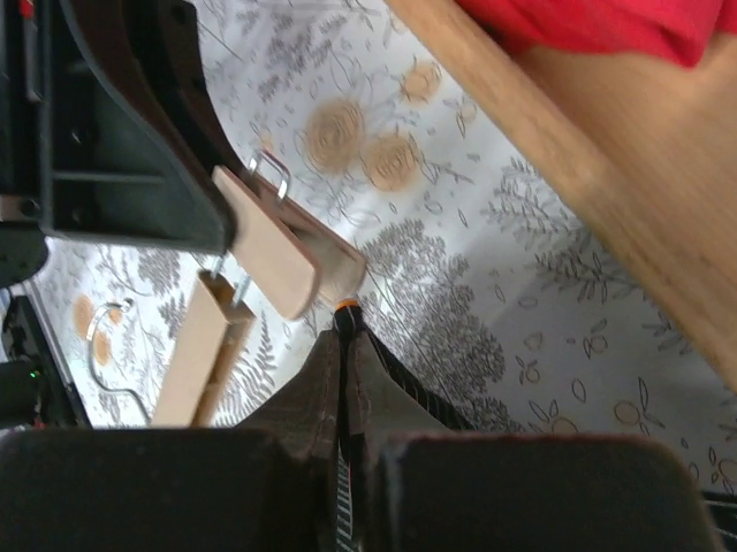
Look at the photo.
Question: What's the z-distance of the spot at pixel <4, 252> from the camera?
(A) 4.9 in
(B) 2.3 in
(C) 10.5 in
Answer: C

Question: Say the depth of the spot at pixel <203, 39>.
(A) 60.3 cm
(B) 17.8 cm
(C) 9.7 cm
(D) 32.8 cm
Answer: D

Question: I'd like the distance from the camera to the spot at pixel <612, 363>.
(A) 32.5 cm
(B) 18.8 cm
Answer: B

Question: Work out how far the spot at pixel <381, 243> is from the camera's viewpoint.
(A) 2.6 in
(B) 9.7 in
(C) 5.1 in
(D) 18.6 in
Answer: B

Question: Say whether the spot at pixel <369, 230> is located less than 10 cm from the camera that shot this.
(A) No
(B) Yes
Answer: A

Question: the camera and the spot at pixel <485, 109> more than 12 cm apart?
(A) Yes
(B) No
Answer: A

